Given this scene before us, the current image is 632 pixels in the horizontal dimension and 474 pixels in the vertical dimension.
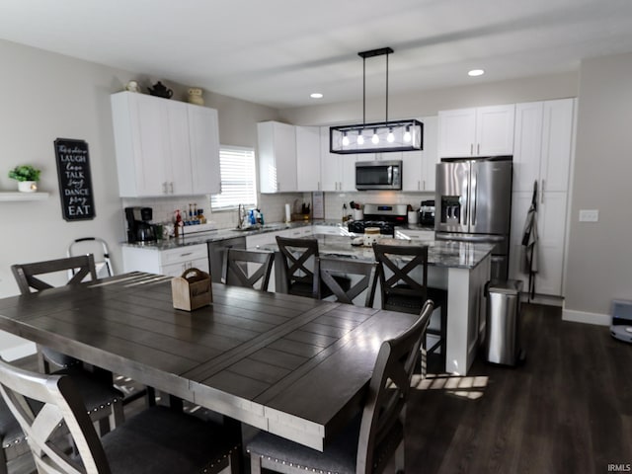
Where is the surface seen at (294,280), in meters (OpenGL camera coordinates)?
(-0.16, -0.34, -3.06)

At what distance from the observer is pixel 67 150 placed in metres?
3.67

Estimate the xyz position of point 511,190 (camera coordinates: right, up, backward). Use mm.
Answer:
(2293, 552, -4688)

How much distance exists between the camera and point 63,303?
85.6 inches

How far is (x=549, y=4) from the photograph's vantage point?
2760mm

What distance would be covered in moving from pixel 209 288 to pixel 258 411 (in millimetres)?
1048

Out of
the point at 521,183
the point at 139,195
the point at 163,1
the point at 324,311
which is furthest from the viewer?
the point at 521,183

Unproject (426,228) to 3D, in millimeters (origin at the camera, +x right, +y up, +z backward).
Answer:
(1485, 113, -5375)

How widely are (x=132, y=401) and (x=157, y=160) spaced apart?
247 centimetres

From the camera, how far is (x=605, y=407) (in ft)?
8.48

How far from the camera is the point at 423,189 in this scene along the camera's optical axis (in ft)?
18.2

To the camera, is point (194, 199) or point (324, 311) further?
point (194, 199)

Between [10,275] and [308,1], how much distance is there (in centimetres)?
324

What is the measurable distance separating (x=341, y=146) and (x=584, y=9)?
2027mm

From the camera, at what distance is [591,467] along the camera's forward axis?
204 cm

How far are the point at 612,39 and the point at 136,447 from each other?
14.8 ft

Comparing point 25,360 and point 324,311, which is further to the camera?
point 25,360

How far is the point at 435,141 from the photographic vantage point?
534cm

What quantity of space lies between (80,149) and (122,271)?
128 centimetres

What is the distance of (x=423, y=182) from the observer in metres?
5.52

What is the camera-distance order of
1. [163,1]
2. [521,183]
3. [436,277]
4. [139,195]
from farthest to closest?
[521,183] → [139,195] → [436,277] → [163,1]

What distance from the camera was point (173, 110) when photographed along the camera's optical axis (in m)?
4.29
